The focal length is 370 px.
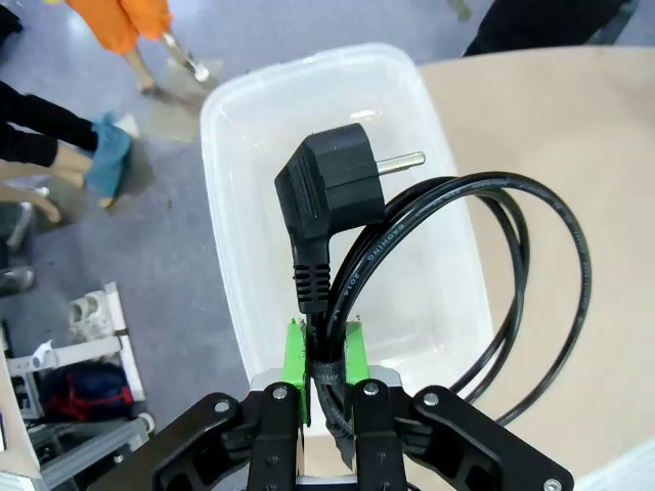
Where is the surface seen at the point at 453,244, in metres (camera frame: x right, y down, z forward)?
(0.113, -0.006, 0.317)

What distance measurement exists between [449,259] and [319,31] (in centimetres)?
141.8

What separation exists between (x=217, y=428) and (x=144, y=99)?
176.2 cm

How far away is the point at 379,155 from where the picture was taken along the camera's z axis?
1.340ft

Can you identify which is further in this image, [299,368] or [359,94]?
[359,94]

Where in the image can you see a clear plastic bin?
(247, 124)

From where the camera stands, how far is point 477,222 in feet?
1.32

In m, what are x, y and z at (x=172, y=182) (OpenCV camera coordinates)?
(-0.631, -0.283, 1.411)

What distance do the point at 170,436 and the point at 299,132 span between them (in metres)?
0.38

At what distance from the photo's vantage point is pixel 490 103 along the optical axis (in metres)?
0.41

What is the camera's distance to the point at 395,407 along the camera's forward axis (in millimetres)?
102

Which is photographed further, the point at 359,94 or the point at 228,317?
the point at 228,317

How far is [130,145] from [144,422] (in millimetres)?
1187

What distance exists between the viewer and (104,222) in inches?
56.51

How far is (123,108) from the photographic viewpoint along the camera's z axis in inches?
58.28

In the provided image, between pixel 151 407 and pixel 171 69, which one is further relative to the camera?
pixel 171 69

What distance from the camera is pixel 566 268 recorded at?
0.39 m

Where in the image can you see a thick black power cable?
[523, 262]

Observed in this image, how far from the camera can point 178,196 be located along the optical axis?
1.40 meters
